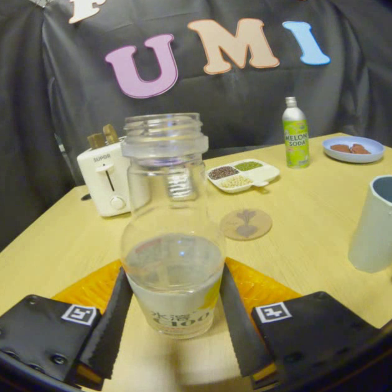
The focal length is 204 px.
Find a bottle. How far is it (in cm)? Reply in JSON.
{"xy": [172, 227], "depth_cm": 9.5}
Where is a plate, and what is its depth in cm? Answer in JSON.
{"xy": [352, 148], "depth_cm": 41.4}
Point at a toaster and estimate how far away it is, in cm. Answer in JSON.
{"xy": [105, 185], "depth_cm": 40.3}
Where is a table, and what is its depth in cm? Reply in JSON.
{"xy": [323, 227], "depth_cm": 23.9}
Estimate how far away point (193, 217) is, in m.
0.10
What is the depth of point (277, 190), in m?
0.37
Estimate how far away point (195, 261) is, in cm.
9.4
